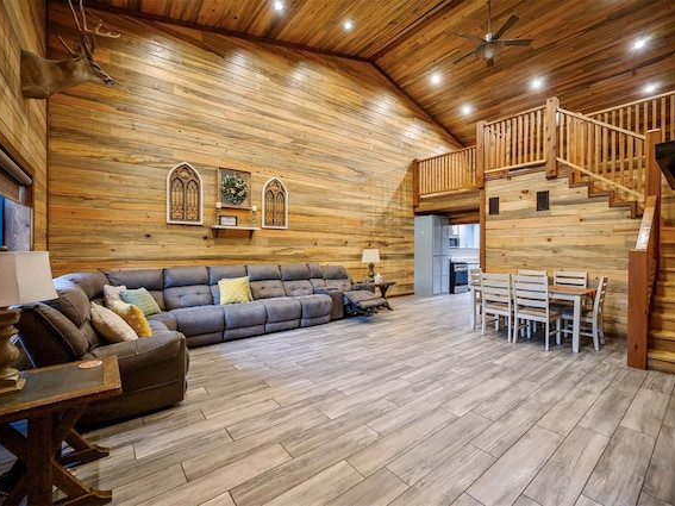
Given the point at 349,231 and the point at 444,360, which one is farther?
the point at 349,231

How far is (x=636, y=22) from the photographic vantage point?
5146mm

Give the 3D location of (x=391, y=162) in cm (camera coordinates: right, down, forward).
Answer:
(127, -214, 758)

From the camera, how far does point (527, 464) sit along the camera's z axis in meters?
1.73

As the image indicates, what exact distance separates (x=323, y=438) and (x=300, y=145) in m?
5.25

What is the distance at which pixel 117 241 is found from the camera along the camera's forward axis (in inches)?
176

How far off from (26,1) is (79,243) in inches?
99.7

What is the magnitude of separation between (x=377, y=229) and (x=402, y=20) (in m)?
4.00

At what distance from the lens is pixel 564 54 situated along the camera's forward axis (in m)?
6.02

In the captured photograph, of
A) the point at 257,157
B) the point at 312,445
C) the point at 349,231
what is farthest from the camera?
the point at 349,231

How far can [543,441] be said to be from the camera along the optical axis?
1.93 metres

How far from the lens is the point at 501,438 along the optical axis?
197cm

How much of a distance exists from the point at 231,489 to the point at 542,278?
366cm

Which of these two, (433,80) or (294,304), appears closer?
(294,304)

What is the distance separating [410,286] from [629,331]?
4.99 metres

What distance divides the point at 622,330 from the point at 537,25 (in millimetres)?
5250

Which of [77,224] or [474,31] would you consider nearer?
[77,224]

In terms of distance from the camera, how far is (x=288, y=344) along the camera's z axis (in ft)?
13.2

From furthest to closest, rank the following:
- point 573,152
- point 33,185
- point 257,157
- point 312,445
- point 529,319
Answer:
point 257,157 > point 573,152 > point 529,319 > point 33,185 > point 312,445

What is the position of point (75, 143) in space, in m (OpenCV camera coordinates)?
(-3.33, -1.40, 4.23)

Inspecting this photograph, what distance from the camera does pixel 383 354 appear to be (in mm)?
3565

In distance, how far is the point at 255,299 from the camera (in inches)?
197

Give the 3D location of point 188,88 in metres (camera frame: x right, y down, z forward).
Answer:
(-2.27, -2.52, 5.03)
